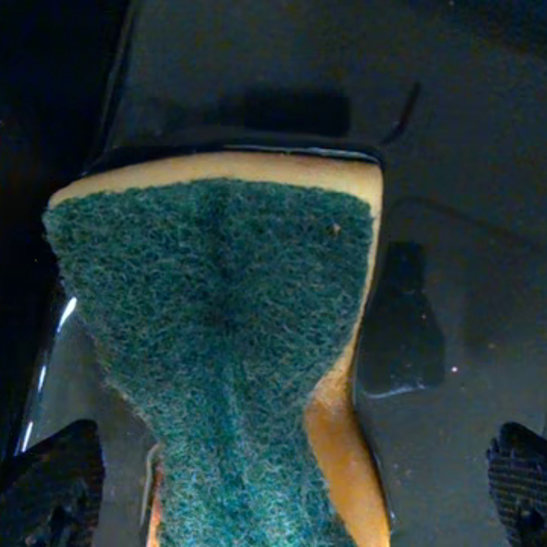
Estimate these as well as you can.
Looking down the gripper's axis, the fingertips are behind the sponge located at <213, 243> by 6 mm.
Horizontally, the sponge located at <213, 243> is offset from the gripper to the left.
